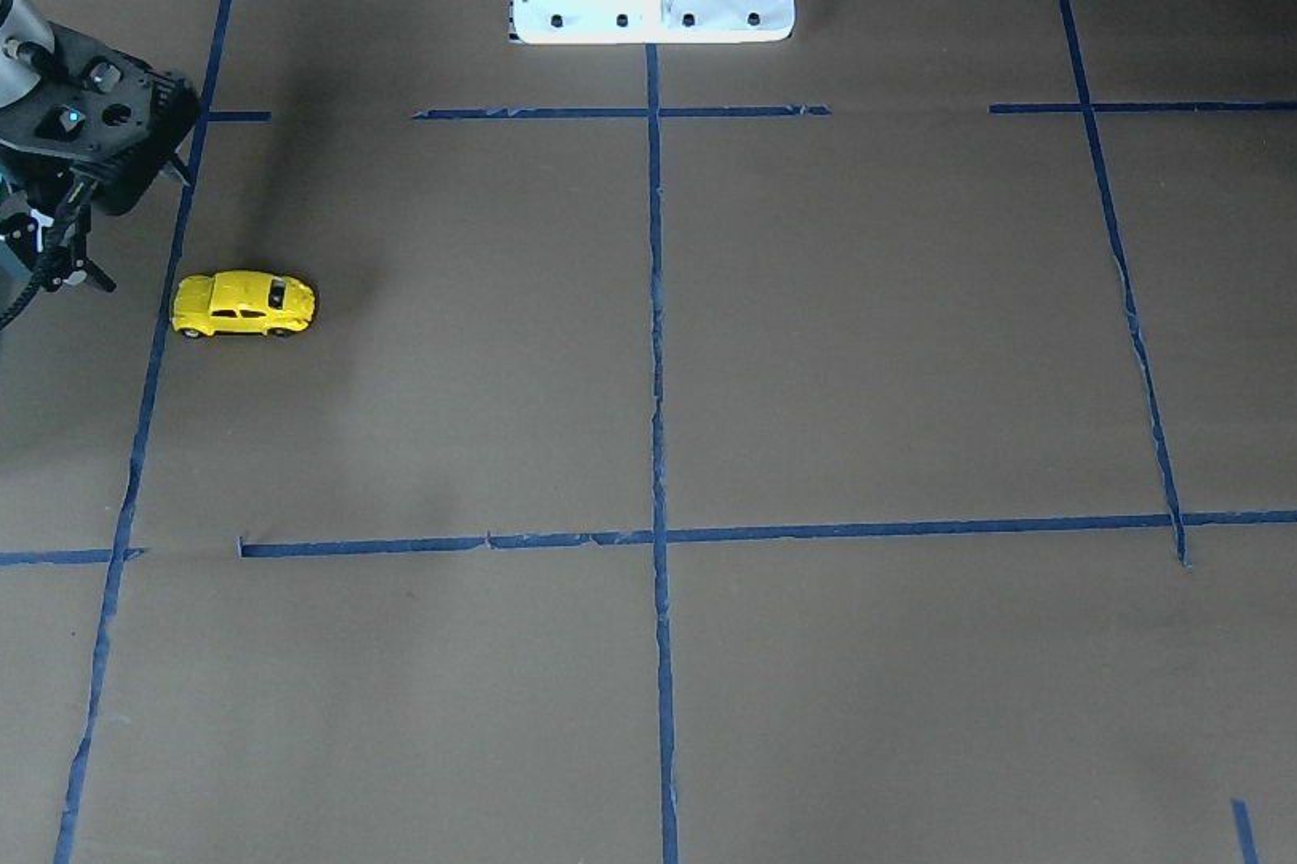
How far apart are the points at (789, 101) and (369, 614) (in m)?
0.570
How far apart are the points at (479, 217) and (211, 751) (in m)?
0.459
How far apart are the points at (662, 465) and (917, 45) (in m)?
0.485
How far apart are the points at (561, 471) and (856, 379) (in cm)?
24.6
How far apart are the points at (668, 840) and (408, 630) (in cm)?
23.8
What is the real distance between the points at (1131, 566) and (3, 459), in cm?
85.8
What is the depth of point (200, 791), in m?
0.750
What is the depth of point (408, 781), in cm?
75.6
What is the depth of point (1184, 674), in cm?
80.9
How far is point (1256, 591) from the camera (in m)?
0.839
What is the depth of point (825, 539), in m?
0.843
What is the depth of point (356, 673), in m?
0.784
